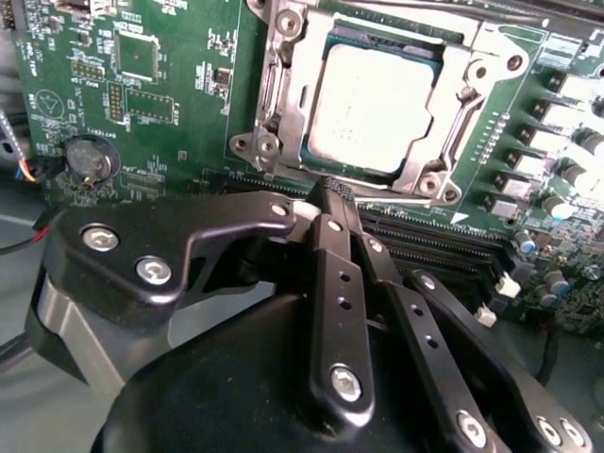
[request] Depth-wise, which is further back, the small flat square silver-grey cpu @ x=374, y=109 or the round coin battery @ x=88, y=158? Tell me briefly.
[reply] The round coin battery.
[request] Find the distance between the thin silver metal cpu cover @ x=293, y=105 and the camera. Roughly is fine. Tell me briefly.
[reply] It's roughly 14 centimeters from the lens.
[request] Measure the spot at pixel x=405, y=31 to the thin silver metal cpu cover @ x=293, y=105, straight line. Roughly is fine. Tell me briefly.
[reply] About 5 centimeters.
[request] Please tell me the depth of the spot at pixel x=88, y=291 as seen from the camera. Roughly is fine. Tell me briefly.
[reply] 7 centimeters from the camera.
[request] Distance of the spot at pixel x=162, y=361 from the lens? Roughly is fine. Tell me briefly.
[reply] Around 6 centimeters.
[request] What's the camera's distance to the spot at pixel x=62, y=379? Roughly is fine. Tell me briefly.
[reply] Roughly 13 centimeters.
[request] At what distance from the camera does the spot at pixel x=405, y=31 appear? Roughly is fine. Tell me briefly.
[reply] That's 13 centimeters.
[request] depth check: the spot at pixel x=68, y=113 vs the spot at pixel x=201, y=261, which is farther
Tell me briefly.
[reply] The spot at pixel x=68, y=113.
